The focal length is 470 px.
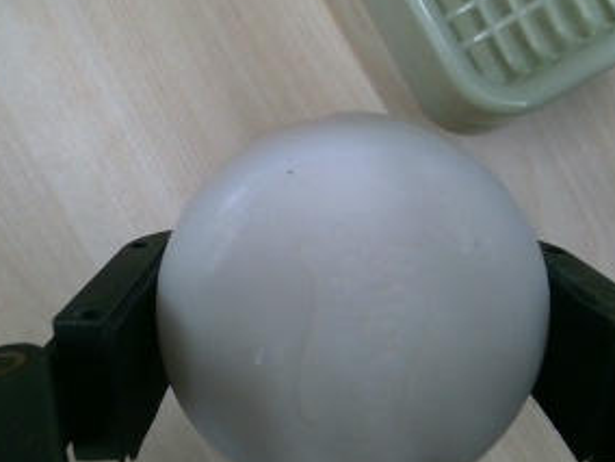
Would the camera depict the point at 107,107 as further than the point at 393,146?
Yes

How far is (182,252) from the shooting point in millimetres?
73

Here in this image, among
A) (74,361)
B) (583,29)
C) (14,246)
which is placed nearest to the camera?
(74,361)

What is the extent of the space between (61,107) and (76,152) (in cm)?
1.7

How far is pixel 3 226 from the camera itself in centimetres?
16.5

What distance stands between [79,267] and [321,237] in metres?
0.13

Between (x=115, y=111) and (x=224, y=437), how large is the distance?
125mm

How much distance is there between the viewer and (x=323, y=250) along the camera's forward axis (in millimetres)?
67

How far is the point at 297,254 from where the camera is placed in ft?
0.22

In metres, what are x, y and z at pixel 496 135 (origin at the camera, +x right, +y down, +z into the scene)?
(0.064, -0.033, 0.162)

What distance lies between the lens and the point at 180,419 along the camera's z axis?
171 mm

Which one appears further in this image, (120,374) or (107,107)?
(107,107)

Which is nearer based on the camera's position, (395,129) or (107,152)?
(395,129)

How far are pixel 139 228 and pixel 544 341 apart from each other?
0.435 feet

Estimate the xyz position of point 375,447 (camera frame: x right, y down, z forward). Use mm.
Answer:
(10, 32, 71)

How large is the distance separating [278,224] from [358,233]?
0.01 m

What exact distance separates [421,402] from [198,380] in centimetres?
3.4

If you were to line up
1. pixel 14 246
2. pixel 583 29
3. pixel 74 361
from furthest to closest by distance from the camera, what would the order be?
pixel 14 246
pixel 583 29
pixel 74 361

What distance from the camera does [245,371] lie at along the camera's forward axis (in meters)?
0.07

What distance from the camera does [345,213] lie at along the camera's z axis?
2.65 inches

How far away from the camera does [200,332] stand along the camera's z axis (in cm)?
7.2

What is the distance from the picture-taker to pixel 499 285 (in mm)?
71

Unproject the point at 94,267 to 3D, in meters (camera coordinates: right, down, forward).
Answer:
(-0.077, 0.013, 0.166)
